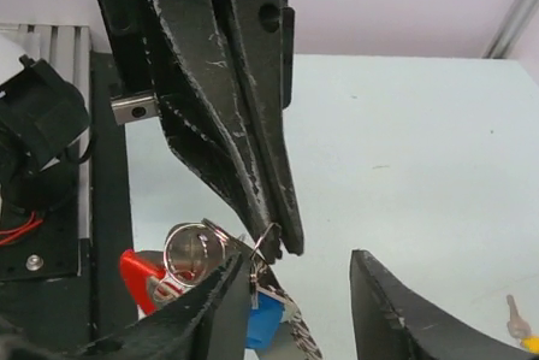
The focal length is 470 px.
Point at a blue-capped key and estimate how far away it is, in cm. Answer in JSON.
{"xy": [264, 322], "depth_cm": 16.4}
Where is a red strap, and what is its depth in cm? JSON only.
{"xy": [142, 276], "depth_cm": 18.2}
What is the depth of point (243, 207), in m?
0.17
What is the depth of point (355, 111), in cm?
67.3
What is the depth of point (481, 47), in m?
0.88
